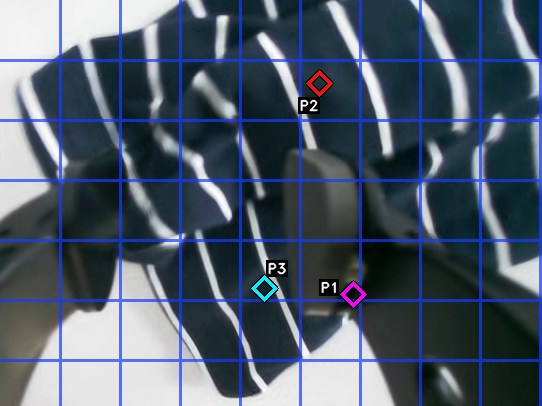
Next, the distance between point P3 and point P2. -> 4.1 inches
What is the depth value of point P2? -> 6.6 inches
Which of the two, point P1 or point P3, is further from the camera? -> point P3
